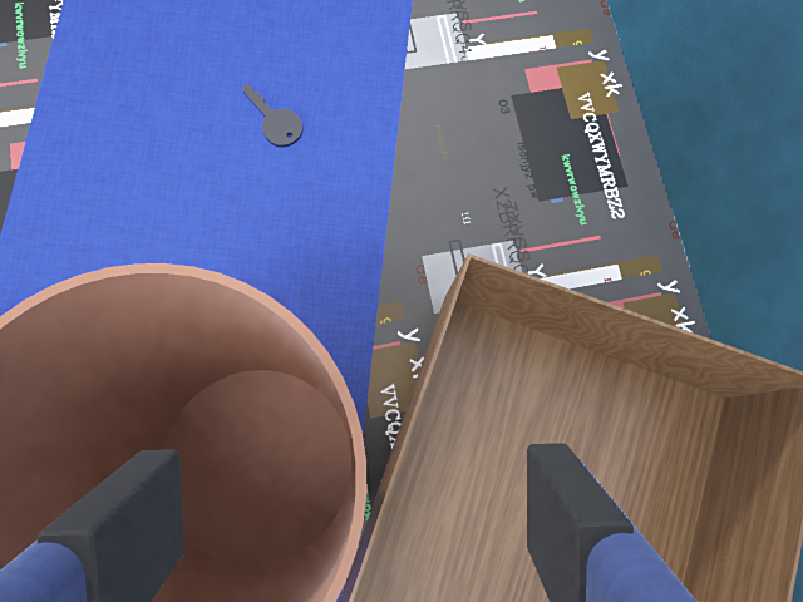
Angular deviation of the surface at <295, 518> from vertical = 90 degrees
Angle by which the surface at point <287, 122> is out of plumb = 90 degrees
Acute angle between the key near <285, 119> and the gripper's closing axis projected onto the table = 59 degrees
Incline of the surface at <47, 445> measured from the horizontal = 89 degrees
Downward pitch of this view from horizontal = 76 degrees
